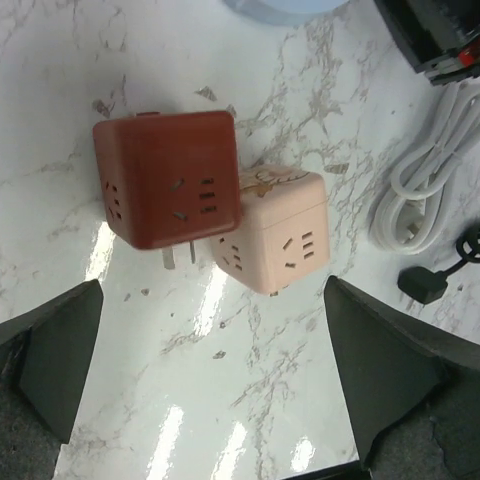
**If the camera faces along -z, as in OpenGL, which would have the smaller z coordinate, the plug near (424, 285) or the orange-red cube socket?**
The plug.

**Quick one: tapping the plug to move it farther from the orange-red cube socket. right or left side, as seen in the image?**
Left.

**Should I advise someone starting from the orange-red cube socket to search to the left in the image for the plug?**
No.

